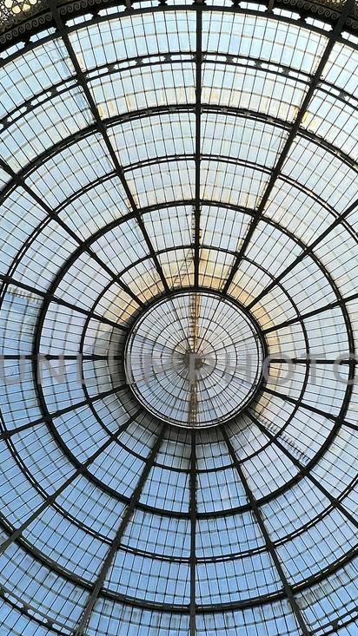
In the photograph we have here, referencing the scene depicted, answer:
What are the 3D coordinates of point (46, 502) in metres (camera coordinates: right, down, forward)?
(-3.63, 5.07, 31.09)

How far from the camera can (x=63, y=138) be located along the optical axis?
2883 centimetres

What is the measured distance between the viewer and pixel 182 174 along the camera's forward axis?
100.0 feet

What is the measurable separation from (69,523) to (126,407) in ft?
11.7

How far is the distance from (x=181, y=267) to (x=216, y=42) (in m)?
6.67

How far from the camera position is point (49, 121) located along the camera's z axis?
93.1ft

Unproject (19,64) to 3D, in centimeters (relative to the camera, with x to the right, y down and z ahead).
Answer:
(-368, -585, 2666)

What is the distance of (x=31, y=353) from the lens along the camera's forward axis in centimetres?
3075

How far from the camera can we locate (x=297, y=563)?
31142 mm

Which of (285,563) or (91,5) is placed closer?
(91,5)

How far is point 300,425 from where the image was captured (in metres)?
31.2

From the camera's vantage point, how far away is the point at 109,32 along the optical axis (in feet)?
87.9

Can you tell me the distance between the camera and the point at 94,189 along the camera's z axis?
30.0 m

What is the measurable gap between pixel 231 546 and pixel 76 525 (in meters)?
4.41

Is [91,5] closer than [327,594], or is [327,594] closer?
[91,5]

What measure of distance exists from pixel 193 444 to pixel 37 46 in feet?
39.3

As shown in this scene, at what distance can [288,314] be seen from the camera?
31.2 meters

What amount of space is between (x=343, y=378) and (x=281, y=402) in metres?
1.90

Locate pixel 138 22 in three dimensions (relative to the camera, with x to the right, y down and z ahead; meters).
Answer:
(-0.93, -6.84, 26.80)

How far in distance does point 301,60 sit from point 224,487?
12.0 meters

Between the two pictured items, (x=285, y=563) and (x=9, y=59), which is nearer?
(x=9, y=59)
